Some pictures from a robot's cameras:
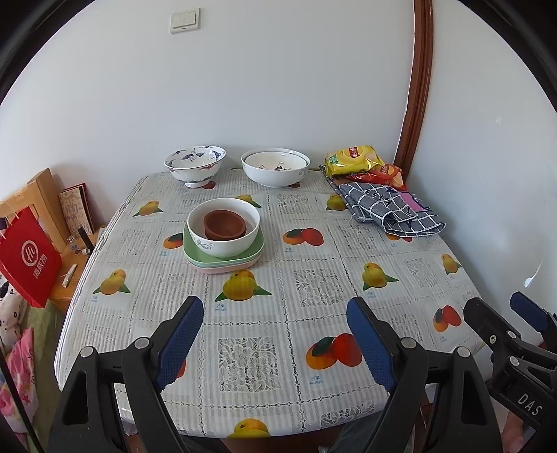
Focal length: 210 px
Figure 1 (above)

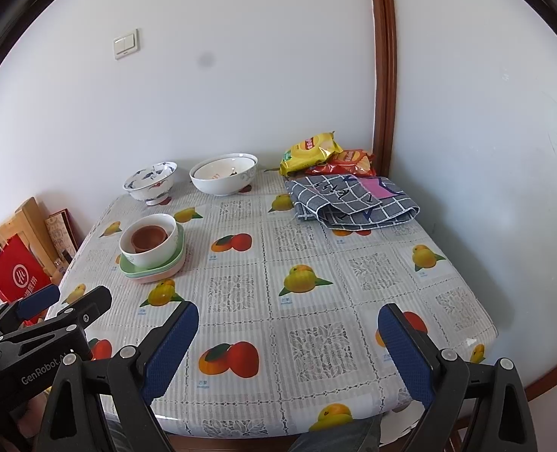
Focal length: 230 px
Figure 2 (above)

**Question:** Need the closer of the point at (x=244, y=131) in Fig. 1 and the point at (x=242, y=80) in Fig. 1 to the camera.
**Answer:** point at (x=242, y=80) in Fig. 1

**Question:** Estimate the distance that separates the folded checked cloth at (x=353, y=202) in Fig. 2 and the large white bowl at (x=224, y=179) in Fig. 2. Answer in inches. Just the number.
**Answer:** 12.3

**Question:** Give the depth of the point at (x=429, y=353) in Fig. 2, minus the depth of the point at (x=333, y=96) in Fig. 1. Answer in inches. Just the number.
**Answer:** -20.0

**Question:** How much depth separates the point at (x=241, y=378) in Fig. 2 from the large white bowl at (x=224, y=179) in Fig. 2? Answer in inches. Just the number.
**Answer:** 12.3

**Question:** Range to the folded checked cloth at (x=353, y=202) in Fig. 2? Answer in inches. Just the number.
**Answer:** 19.8

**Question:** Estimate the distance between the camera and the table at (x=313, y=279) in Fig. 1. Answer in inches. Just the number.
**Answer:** 14.2

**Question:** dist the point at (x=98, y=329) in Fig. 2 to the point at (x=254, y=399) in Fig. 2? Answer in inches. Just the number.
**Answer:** 12.1

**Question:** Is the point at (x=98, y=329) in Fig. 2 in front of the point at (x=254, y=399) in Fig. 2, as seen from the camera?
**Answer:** No

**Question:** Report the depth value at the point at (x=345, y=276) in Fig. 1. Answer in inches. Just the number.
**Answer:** 14.6

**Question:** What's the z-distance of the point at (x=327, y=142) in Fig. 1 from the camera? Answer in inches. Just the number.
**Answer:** 26.9

